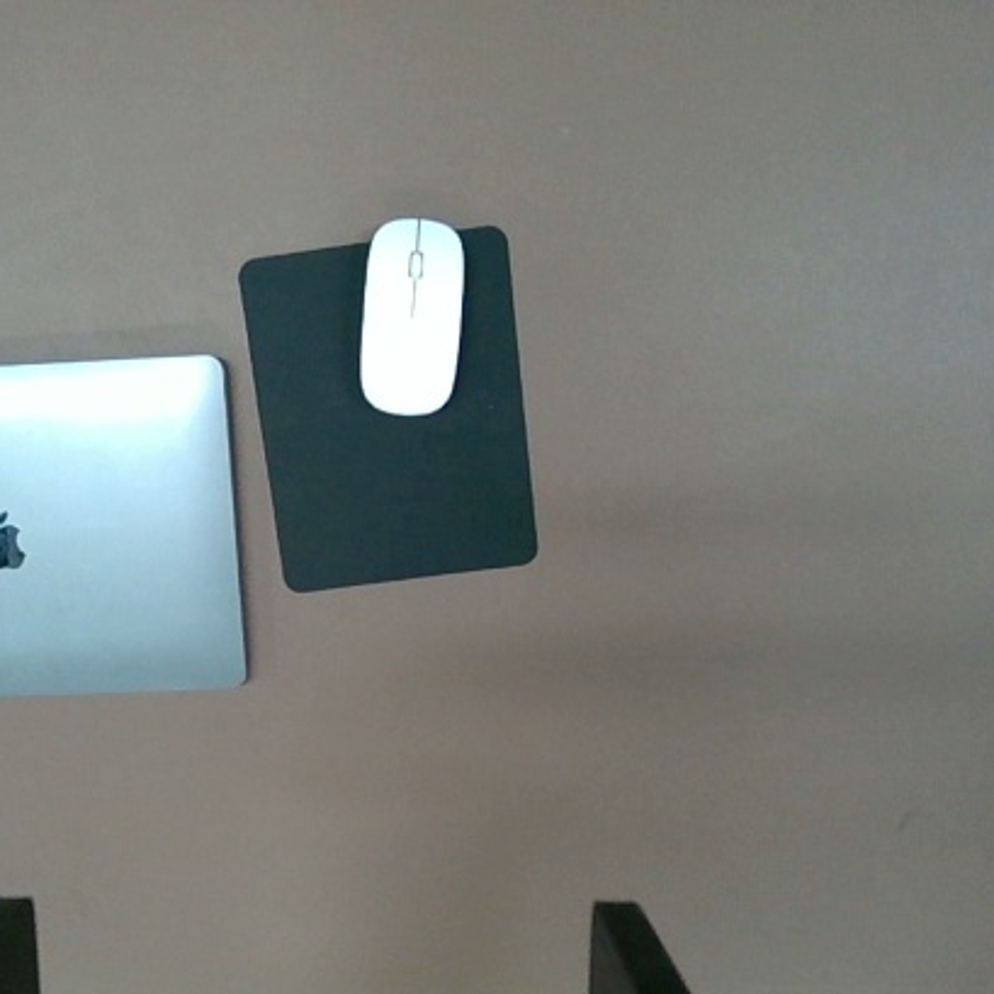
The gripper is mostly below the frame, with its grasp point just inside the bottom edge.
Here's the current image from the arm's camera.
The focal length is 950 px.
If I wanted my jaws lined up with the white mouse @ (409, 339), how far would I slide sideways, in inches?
1.2 in right

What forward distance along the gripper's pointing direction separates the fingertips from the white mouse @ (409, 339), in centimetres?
40.4 cm

